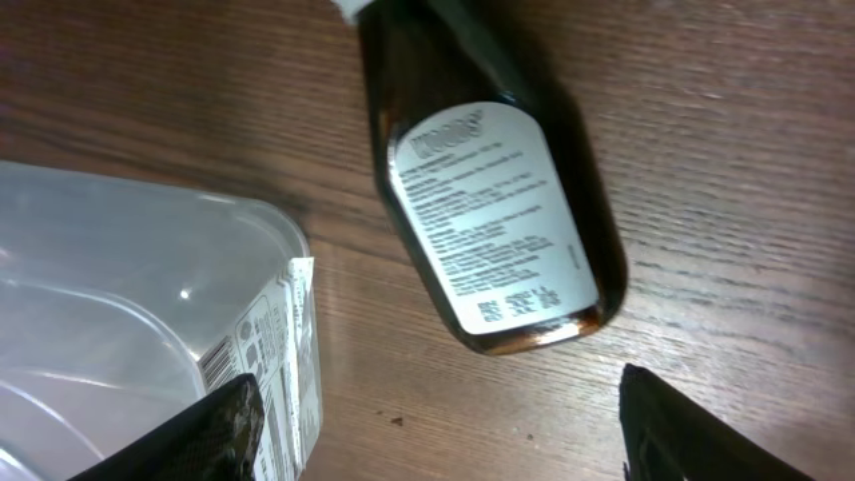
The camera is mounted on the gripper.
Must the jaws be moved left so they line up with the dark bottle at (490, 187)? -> No.
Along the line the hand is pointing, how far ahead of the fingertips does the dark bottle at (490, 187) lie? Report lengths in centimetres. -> 2.1 cm forward.
